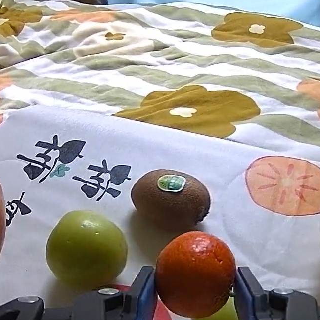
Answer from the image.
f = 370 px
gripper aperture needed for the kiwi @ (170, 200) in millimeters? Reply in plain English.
Looks like 60 mm.
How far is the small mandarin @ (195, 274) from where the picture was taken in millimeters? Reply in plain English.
The small mandarin @ (195, 274) sits about 129 mm away.
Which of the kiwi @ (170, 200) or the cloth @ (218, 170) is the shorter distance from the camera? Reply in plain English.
Pretty sure it's the kiwi.
